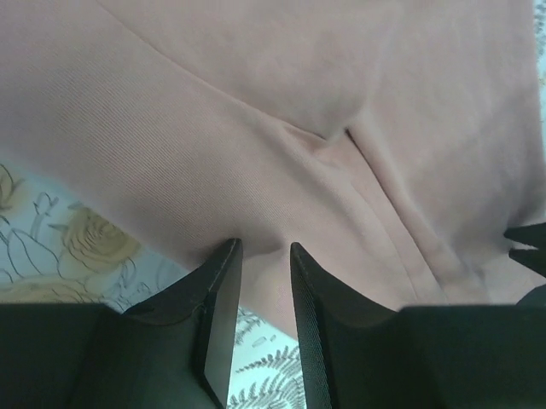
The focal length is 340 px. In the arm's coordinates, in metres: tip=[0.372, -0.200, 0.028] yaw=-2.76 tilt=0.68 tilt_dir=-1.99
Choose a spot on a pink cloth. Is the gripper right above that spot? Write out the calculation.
Pink cloth: pixel (194, 118)
Going straight down, the gripper lands at: (258, 243)
Error right in the image ≈ -0.024 m
Error up in the image ≈ 0.057 m
Image right, in the arm's axes = (cos(yaw), sin(yaw)) = (cos(-2.76), sin(-2.76)) = (-0.928, -0.372)
Image up, in the arm's axes = (-sin(yaw), cos(yaw)) = (0.372, -0.928)
Move = error right × image right + error up × image up = -0.024 × (-0.928, -0.372) + 0.057 × (0.372, -0.928) = (0.043, -0.044) m
Goal = tip + move = (0.372, -0.200) + (0.043, -0.044) = (0.415, -0.244) m
Distance to move = √(0.043² + (-0.044)²) = 0.062 m
Lined up (within 0.02 m)? 0.062 ≥ 0.02, so no
